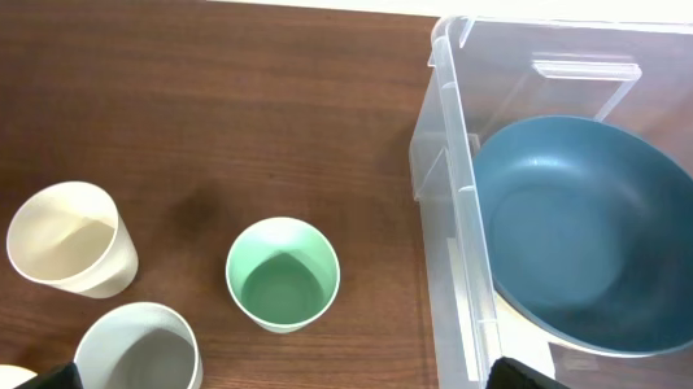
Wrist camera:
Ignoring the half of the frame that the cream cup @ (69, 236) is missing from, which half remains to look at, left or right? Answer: left
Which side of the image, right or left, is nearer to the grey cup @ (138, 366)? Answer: left
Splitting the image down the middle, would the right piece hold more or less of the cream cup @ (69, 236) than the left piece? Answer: less
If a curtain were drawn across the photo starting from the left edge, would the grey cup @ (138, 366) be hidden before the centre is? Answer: yes
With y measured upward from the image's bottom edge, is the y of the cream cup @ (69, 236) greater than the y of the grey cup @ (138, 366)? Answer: yes
